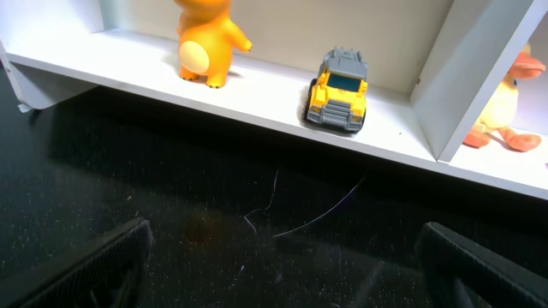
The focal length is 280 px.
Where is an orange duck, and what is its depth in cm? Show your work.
Position in the image: (205, 38)
Edges: (178, 45), (249, 40)
Size in pixels = √((249 - 178)² + (45 - 40)²) = 71 px
Real size ≈ 8.2 cm
Depth = focal length × real size / size in pixels = 280 × 8.2 / 71 = 32.3 cm
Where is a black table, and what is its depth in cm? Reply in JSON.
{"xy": [171, 188], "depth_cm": 32.2}
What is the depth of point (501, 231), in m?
0.34
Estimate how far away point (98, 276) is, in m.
0.07
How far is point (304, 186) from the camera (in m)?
0.36
